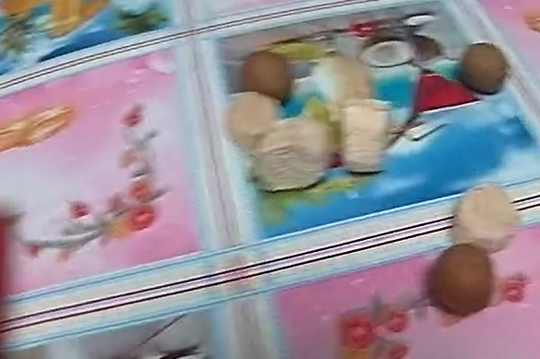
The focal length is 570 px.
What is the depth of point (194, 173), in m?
0.23
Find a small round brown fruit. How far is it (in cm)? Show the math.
Pixel: (462, 278)
Edges: (461, 244), (461, 316)
Size in the image = 316 - 244 = 72 px
Real size ≈ 2.3 cm
Distance = focal length × real size / size in the image = 570 × 2.3 / 72 = 18.2 cm
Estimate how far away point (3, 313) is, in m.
0.19
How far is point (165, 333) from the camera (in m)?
0.19
